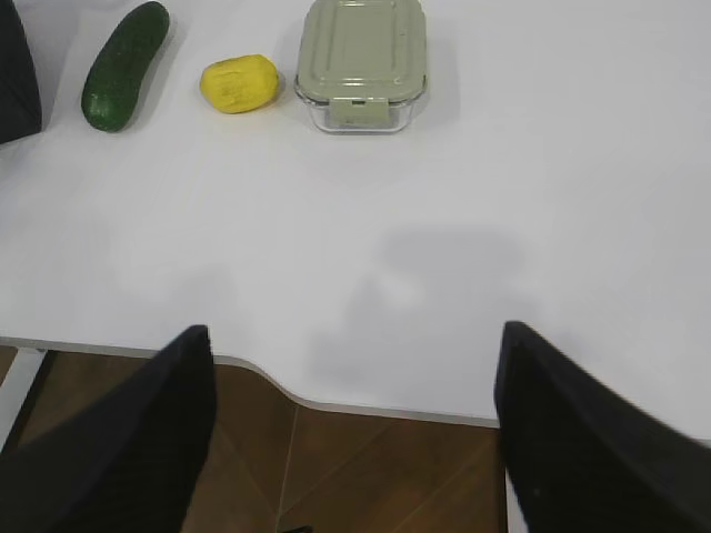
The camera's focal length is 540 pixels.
Estimate the distance between the camera and the point at x=627, y=152. A rough figure will do. Answer in a sentence.
Answer: The depth at the point at x=627, y=152 is 452 millimeters.
Give the range difference of the point at x=652, y=54 relative to the point at x=239, y=231. A rough figure will do. Answer in a sentence.
Answer: Seen from the camera, the point at x=652, y=54 lies further off than the point at x=239, y=231 by about 90 millimeters.
nearer the camera? the point at x=603, y=398 or the point at x=424, y=478
Answer in a sentence.
Answer: Comparing the point at x=603, y=398 and the point at x=424, y=478, the smaller distance from the camera belongs to the point at x=603, y=398.
How much distance separates the camera from the point at x=683, y=402? A rough figure will do. Answer in a sentence.
Answer: The z-distance from the camera to the point at x=683, y=402 is 339 millimeters.
Depth reading at the point at x=651, y=471? A rough figure will do. Answer in a sentence.
Answer: The point at x=651, y=471 lies at roughly 68 millimeters from the camera.
In three-dimensional space, how far apart are the point at x=683, y=402 and the point at x=652, y=54? A rough figure will do. Answer in a sentence.
Answer: The distance of the point at x=683, y=402 from the point at x=652, y=54 is about 337 millimeters.
Say how far the point at x=424, y=478 is from the point at x=627, y=152. A rough figure will do. Answer in a sentence.
Answer: From the point at x=424, y=478 to the point at x=627, y=152 it is 783 millimeters.
